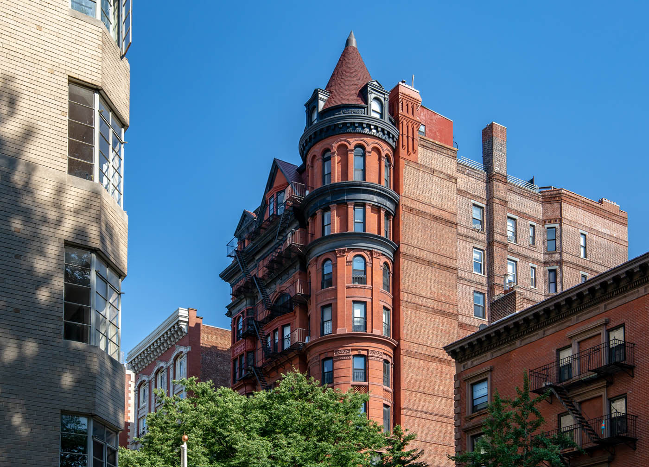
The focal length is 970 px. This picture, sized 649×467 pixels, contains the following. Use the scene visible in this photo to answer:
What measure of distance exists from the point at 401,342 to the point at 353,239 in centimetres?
665

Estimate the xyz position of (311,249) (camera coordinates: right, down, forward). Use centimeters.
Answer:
(-80, 97, 5888)

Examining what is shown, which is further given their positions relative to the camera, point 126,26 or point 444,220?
point 444,220

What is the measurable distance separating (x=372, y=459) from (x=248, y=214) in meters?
30.7

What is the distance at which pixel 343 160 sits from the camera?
58906 millimetres

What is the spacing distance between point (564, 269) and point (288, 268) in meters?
20.0

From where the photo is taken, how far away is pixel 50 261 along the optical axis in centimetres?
1939

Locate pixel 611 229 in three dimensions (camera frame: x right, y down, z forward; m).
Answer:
(21.31, -0.33, 72.25)

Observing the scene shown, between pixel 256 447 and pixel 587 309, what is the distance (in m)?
14.8

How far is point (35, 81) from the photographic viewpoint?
798 inches

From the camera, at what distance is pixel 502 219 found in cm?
6656

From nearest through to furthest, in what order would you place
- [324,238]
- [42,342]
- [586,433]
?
[42,342], [586,433], [324,238]

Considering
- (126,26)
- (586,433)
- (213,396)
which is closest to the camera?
(126,26)

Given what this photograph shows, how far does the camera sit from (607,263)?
2793 inches

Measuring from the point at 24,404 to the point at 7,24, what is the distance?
25.9 ft

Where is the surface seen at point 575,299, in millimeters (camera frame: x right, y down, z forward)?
(10583, 2760, 40906)

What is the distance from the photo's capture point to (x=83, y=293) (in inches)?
784

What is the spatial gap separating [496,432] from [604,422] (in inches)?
173

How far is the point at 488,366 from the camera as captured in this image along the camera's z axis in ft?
151

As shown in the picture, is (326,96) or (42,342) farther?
(326,96)

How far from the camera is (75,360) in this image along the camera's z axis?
19.2m

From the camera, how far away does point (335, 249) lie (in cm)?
5741
